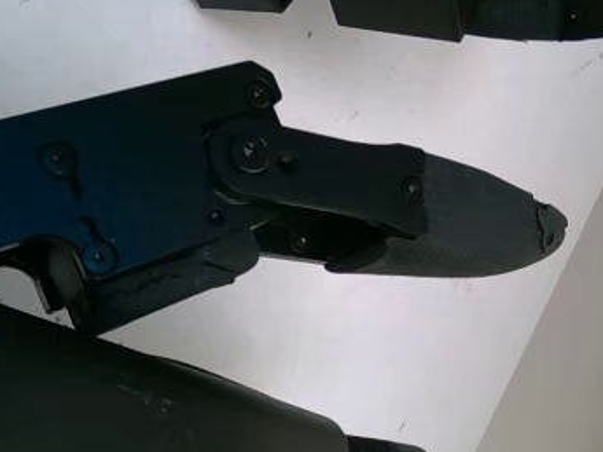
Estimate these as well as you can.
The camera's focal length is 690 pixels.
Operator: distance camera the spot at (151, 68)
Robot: Its depth is about 227 mm.
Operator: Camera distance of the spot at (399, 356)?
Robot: 456 mm, roughly.
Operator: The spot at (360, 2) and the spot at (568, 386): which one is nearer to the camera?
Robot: The spot at (360, 2) is closer.
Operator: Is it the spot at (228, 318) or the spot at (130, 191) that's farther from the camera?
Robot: I'd go with the spot at (228, 318).
